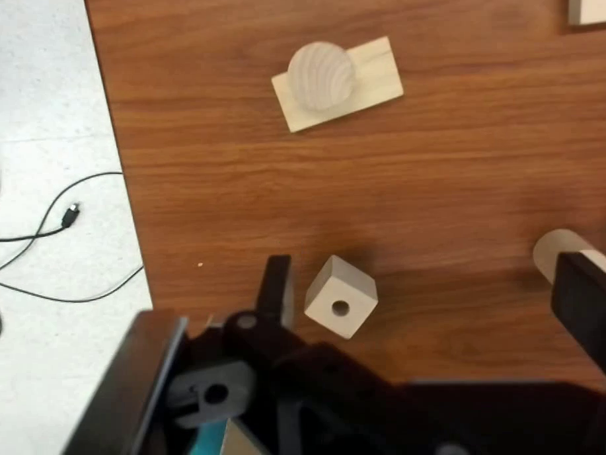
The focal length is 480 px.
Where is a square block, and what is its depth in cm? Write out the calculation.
Position in the image: (341, 298)
Endpoints: (324, 325), (358, 270)
Apparent size = √((358 - 324)² + (325 - 270)²) = 65 px
True size ≈ 3.5 cm
Depth = focal length × true size / apparent size = 480 × 3.5 / 65 = 25.8 cm
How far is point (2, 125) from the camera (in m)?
1.01
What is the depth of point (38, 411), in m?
1.26
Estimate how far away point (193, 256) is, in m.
0.28
